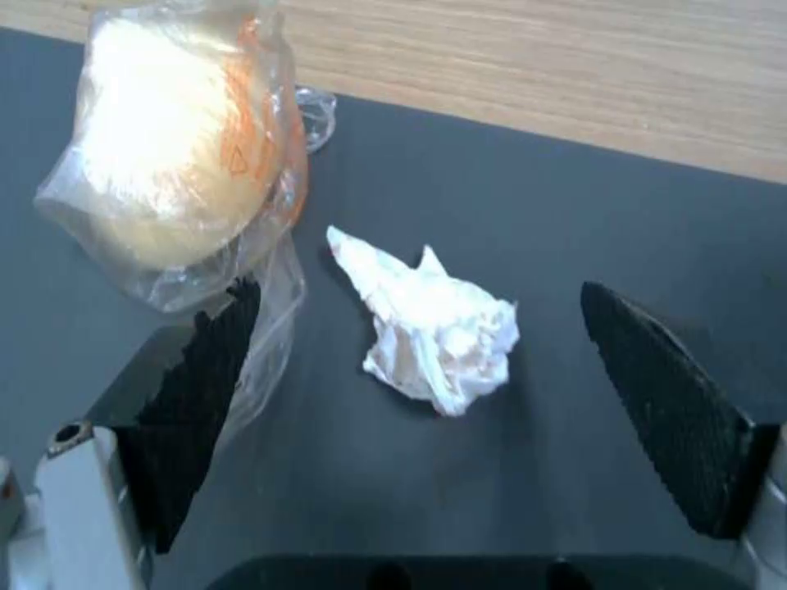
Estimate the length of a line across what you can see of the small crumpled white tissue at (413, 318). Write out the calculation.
True span ≈ 6.2 cm
Edges: (349, 278), (507, 379)
Apparent span = √((507 − 349)² + (379 − 278)²) = 188 px
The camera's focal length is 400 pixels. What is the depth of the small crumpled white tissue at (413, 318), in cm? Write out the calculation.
Distance from the camera = focal length × true span ÷ apparent span = 400 × 6.2 ÷ 188 = 13.2 cm
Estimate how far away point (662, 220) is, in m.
0.183
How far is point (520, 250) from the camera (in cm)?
16.9
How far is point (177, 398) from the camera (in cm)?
8.2
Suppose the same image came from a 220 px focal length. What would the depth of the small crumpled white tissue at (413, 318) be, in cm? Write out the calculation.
Distance from the camera = focal length × true span ÷ apparent span = 220 × 6.2 ÷ 188 = 7.3 cm
